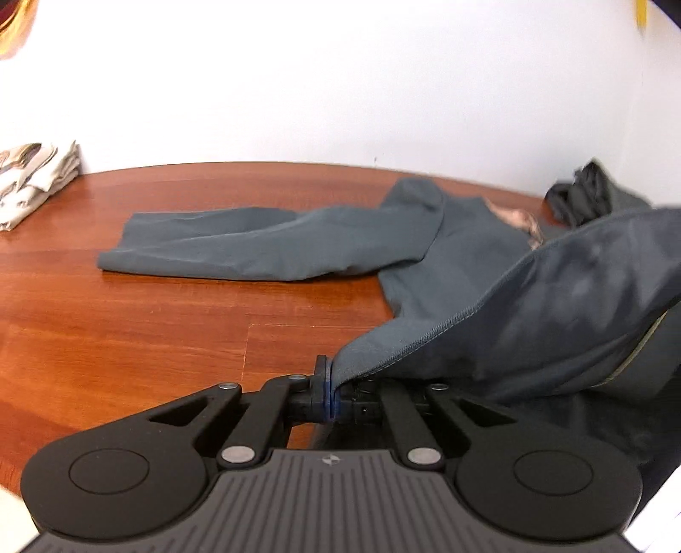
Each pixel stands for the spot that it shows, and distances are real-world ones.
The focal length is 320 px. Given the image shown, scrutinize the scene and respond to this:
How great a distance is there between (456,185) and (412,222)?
34.2 centimetres

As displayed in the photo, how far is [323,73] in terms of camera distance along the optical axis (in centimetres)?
52.6

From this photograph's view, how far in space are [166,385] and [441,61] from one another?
2.381 feet

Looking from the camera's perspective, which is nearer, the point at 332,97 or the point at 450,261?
the point at 450,261

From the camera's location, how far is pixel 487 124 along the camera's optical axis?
60.1 cm

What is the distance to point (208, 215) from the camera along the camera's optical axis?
0.395 meters

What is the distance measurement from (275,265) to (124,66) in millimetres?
607

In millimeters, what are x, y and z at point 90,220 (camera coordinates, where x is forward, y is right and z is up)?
(411, -406, 119)

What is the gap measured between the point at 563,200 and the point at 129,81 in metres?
1.083

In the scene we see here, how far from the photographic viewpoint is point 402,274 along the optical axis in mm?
346

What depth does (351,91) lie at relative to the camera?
21.87 inches

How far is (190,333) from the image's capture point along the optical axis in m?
0.268

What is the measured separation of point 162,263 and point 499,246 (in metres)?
0.439

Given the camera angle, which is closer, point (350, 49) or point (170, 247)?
point (170, 247)

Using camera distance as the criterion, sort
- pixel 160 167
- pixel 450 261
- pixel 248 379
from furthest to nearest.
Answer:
pixel 160 167
pixel 450 261
pixel 248 379

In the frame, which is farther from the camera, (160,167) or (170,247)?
(160,167)

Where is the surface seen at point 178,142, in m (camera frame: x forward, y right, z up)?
(0.585, -0.337, 0.326)

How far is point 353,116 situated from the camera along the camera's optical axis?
23.28 inches

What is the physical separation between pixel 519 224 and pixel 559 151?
0.381 meters

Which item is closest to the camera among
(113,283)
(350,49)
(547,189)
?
(113,283)

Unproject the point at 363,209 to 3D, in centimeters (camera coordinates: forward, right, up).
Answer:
(41.7, 4.4, 11.0)

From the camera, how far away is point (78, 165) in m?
0.556

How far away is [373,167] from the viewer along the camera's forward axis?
0.665 meters
